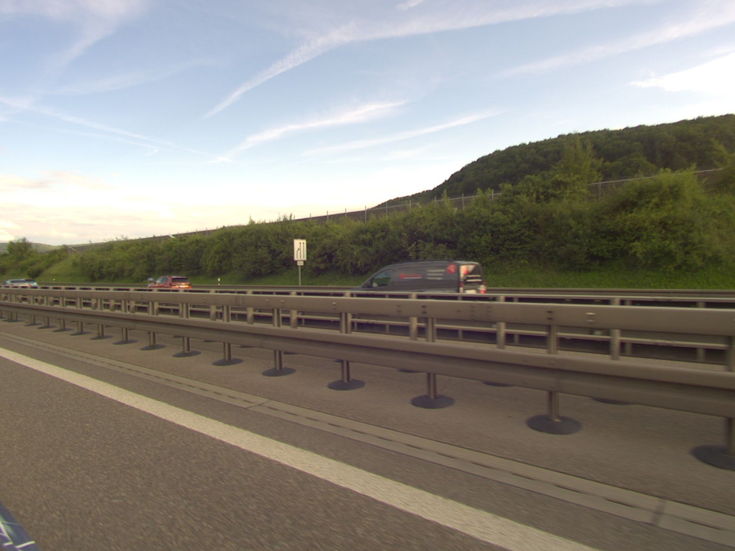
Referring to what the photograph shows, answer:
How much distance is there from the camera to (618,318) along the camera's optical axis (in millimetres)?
3898

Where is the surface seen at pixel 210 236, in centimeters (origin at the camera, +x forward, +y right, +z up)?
(5316, -1805, 439)

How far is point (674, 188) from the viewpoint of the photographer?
2505cm

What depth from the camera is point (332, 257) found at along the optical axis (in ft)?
128

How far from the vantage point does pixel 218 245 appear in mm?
50273

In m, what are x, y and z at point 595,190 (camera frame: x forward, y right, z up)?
(33.99, 16.43, 5.99)

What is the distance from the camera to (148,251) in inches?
2381

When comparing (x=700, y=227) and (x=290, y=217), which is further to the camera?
(x=290, y=217)

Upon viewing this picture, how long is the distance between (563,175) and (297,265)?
22.8m

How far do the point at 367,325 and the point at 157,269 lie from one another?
54692 mm

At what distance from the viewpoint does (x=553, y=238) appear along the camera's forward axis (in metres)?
29.2

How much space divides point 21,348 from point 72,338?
1.25 m

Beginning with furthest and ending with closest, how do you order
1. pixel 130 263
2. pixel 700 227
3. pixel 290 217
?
pixel 130 263
pixel 290 217
pixel 700 227

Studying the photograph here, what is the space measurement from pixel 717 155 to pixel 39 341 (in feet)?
113

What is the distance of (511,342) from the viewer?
5986 millimetres

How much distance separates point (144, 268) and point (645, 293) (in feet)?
205

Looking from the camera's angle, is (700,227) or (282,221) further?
(282,221)

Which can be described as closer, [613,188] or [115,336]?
[115,336]

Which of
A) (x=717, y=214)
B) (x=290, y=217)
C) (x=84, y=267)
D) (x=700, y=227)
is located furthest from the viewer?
(x=84, y=267)

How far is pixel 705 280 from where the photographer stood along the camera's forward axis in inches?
906

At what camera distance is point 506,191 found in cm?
3289

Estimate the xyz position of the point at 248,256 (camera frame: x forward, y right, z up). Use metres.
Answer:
(43.23, -11.15, 1.74)

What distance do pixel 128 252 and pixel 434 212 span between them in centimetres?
5058
